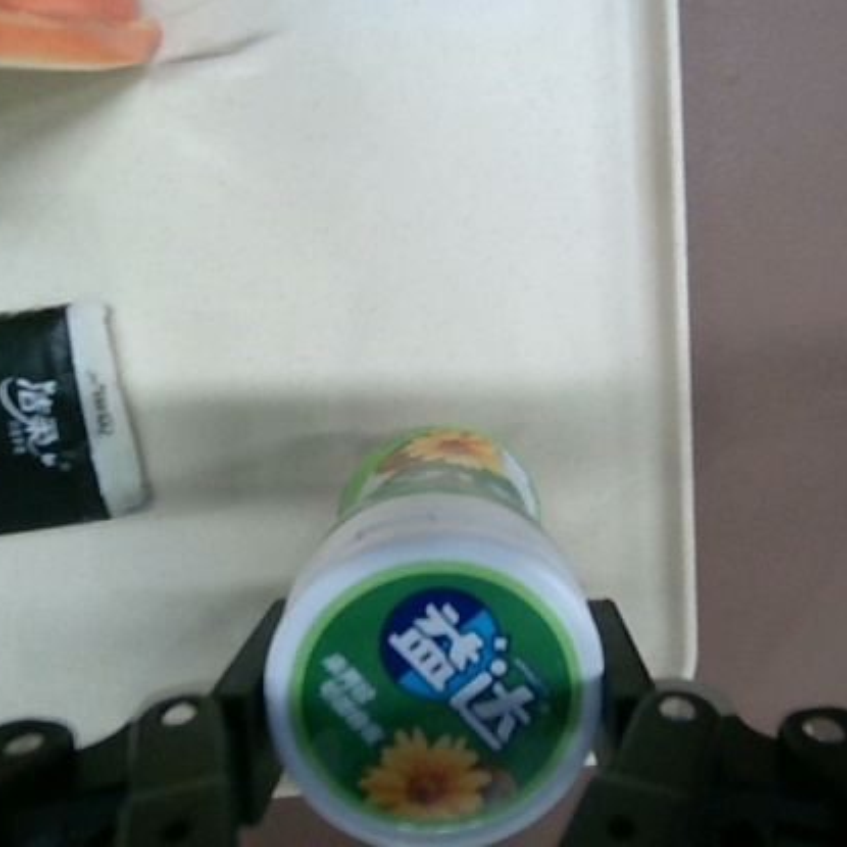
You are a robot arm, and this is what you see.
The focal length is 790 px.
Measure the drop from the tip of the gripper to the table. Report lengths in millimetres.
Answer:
70
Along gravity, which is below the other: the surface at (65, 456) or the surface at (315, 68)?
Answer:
surface at (315, 68)
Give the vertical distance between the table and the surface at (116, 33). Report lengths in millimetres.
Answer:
20
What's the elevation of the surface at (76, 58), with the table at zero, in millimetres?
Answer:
30
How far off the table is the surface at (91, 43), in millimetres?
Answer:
28
